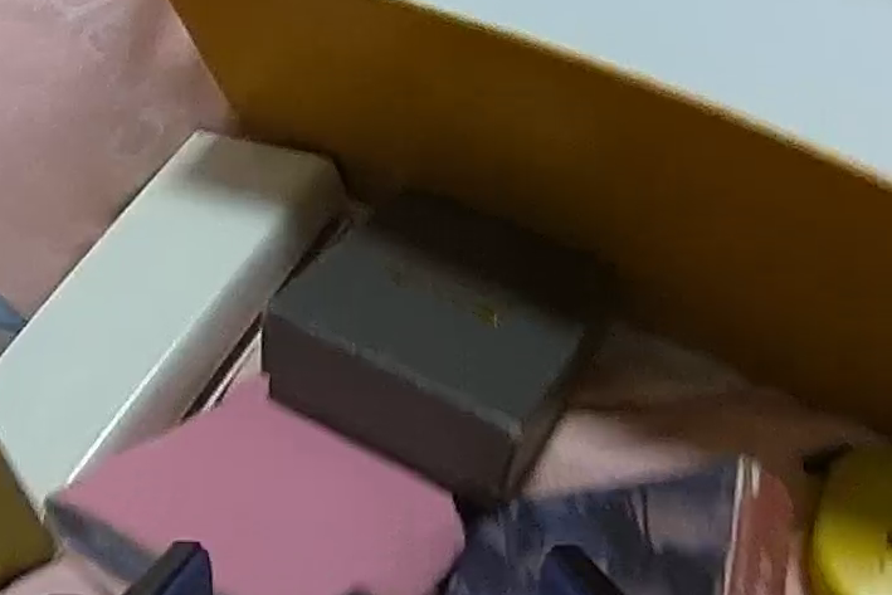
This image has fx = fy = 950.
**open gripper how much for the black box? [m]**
0.079 metres

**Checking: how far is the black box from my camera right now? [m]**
0.246 metres

